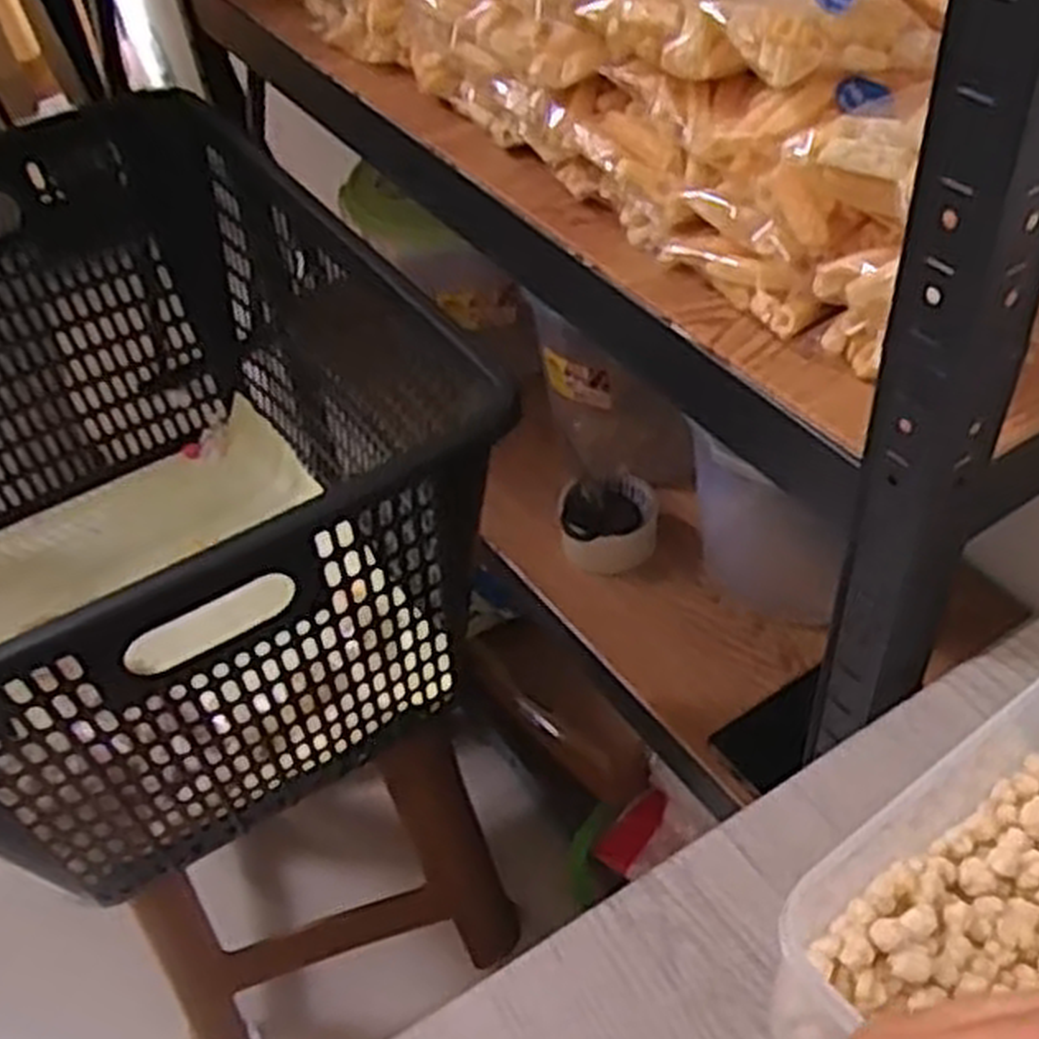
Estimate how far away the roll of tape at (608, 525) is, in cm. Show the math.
Endpoints: (557, 516), (659, 516)
Physical size ≈ 8.8 cm
Size in pixels = 659 − 557 = 102 px
Focal length ≈ 1070 px
Depth = focal length × physical size ÷ size in pixels = 1070 × 8.8 ÷ 102 = 92.3 cm
